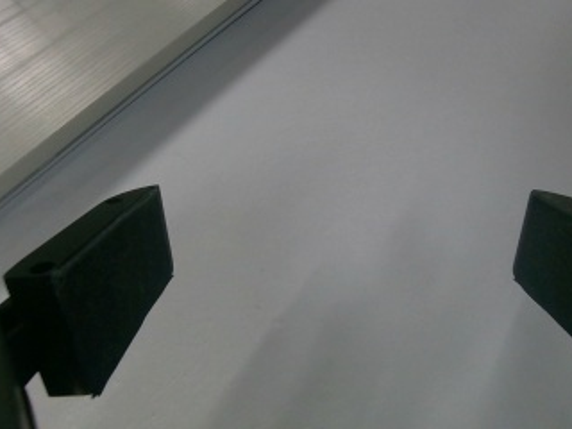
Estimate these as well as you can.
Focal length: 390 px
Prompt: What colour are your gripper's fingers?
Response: My gripper's fingers are black.

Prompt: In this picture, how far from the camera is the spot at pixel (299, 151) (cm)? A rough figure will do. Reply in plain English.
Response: 19 cm.

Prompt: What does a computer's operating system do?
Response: It manages the computer's hardware and lets other programs run on it.

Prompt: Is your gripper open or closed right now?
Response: My gripper is open, with its two fingers spread wide apart.

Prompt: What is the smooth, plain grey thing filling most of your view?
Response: A flat, empty surface.

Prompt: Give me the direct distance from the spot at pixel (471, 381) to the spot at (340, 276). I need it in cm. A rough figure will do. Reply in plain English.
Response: It comes to 6 cm.

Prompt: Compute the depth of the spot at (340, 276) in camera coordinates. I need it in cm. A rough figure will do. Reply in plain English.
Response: The depth is 15 cm.

